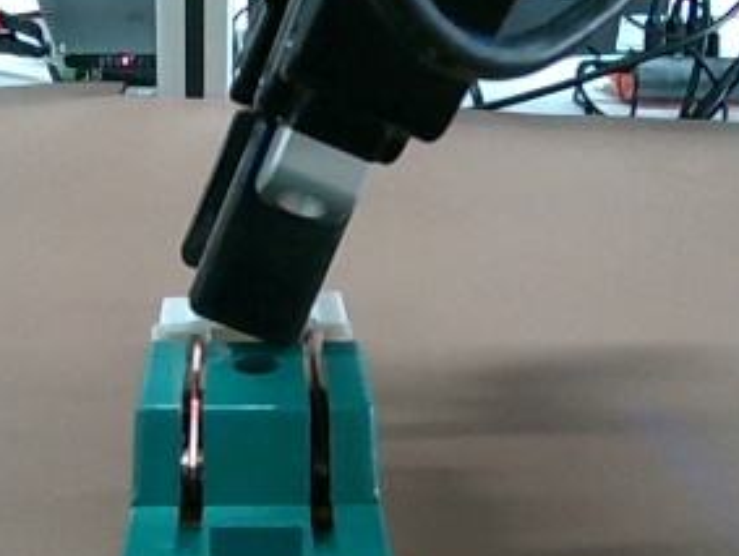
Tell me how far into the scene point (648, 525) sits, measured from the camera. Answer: approximately 22.5 centimeters
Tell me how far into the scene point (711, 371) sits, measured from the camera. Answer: approximately 30.0 centimeters
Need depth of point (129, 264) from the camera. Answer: approximately 34.6 centimeters
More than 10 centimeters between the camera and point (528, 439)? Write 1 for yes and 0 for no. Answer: 1
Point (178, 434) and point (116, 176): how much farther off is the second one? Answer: approximately 27.1 centimeters
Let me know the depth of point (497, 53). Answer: approximately 14.9 centimeters
